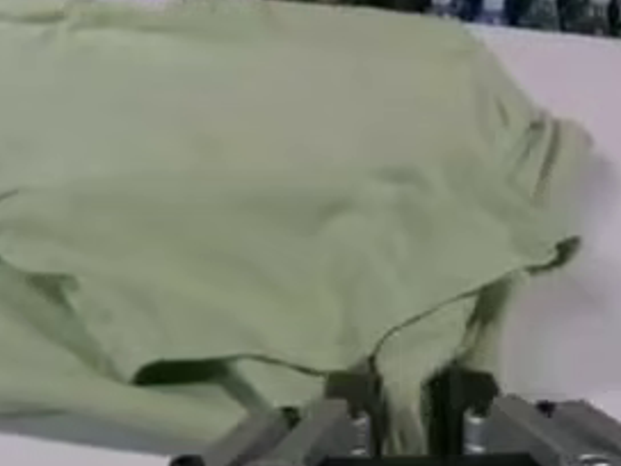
Please report the distance between the lens and pixel <537, 12>. Use millimeters.
1149 mm, roughly.
Is the camera closer to pixel <565, 78> than to pixel <76, 163>? Reply YES or NO.
NO
Pixel <553, 256> vs pixel <469, 131>, which is nearer the lens?
Pixel <553, 256> is closest.
Pixel <133, 103> is less than 200 mm from camera, true? Reply YES or NO.
NO
If I'm looking through this camera, how far away is pixel <492, 193>, in millimeters?
That's 321 mm.
I'd like to know the distance between pixel <76, 163> and pixel <537, 12>. Use millimeters.
approx 969 mm
Length of the straight line joining pixel <565, 78> and pixel <492, 193>, in millimeters?
I get 140 mm.
Checking: how far is pixel <469, 131> from pixel <133, 103>, in millimeters?
Best guess: 171 mm.
